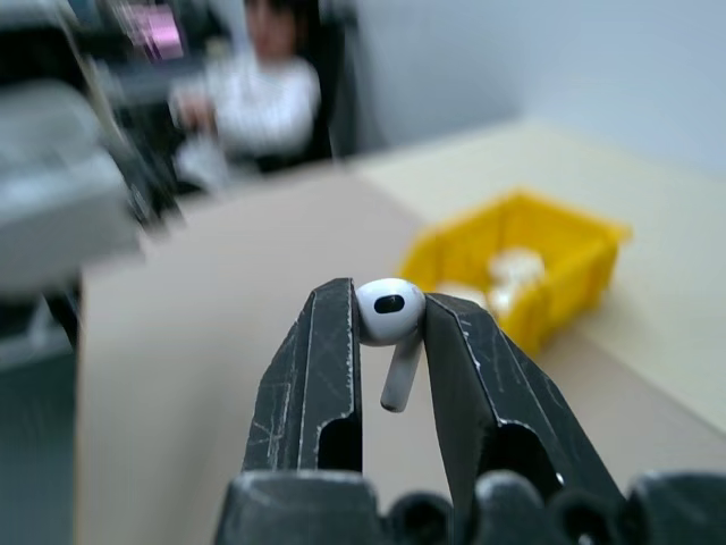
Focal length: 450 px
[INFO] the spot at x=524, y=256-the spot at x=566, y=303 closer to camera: The spot at x=566, y=303.
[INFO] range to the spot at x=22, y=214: 118 mm.
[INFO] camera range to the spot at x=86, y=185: 123 mm.
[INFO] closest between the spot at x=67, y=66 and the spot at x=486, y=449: The spot at x=486, y=449.
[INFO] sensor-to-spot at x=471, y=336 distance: 72 mm.
